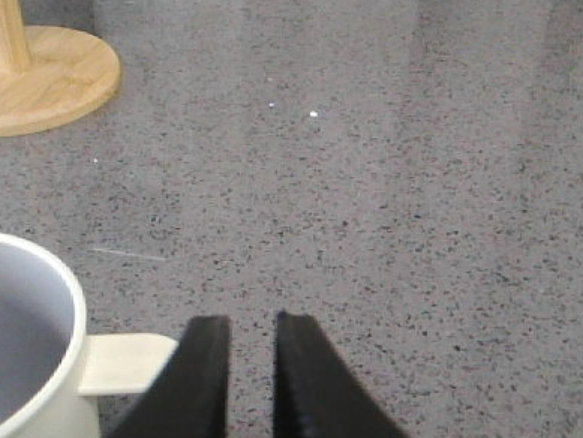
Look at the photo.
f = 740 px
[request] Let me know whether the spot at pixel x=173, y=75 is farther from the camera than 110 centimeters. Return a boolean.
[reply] false
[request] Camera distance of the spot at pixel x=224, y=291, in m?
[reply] 0.33 meters
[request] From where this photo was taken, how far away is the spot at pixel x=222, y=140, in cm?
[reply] 43 centimeters
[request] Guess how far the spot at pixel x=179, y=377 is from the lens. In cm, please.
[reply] 9 centimeters
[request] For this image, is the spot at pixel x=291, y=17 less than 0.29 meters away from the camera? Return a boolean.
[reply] false
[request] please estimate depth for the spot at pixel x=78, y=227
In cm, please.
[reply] 36 centimeters
